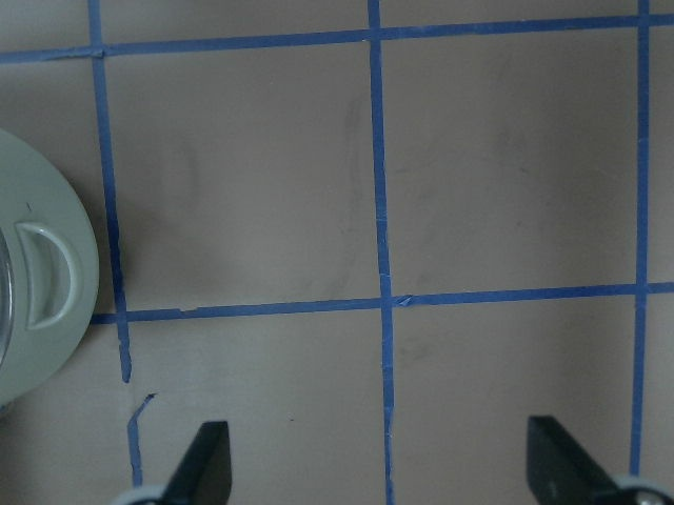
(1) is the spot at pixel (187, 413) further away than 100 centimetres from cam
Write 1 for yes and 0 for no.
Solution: 0
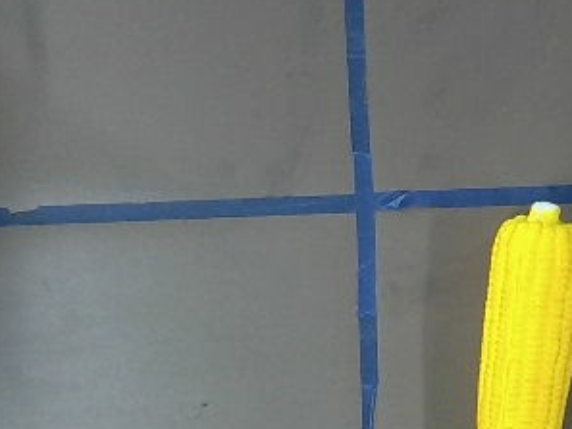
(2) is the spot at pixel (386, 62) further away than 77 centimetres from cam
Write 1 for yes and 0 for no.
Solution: 0
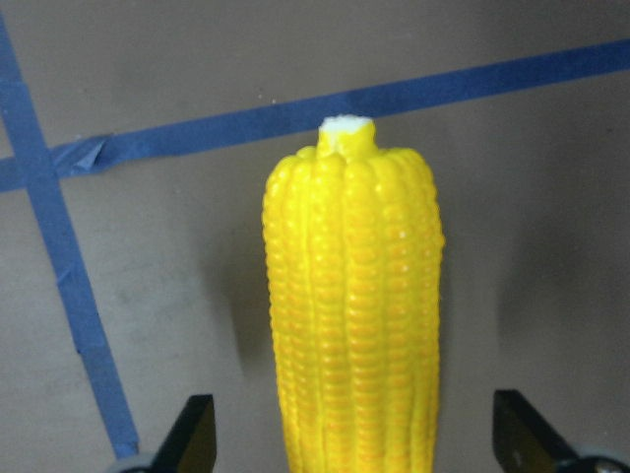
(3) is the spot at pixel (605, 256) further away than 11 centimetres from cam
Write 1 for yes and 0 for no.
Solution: 1
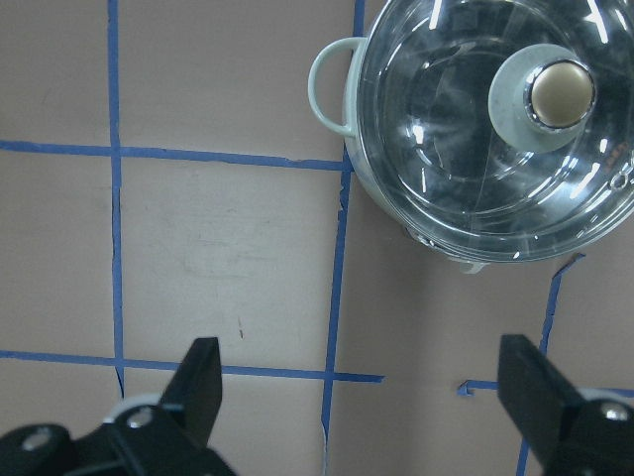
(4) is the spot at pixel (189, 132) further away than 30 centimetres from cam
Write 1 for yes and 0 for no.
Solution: 1
